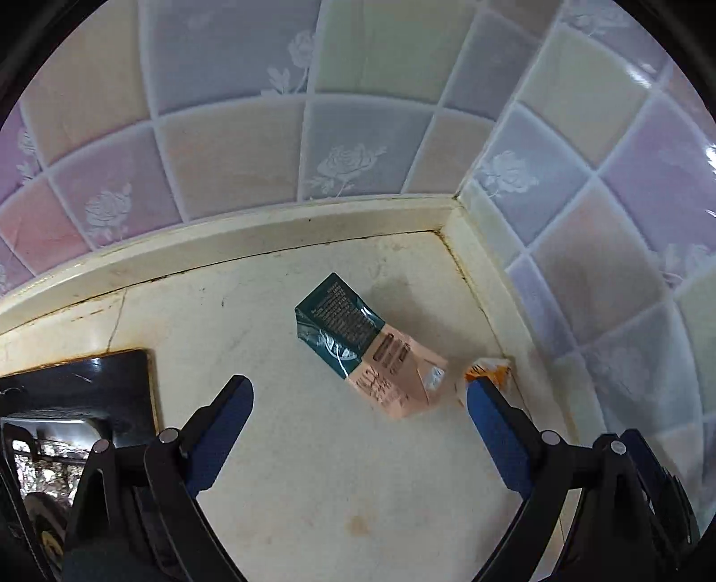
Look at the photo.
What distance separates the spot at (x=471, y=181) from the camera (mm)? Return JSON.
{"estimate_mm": 225}
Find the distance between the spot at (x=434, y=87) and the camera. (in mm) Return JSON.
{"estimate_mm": 149}
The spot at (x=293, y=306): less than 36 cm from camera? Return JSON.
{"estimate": true}
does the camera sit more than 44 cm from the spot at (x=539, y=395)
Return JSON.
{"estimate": false}
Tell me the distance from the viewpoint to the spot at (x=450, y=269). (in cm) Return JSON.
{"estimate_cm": 28.8}
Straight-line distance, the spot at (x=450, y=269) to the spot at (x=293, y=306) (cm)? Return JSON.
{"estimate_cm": 17.0}
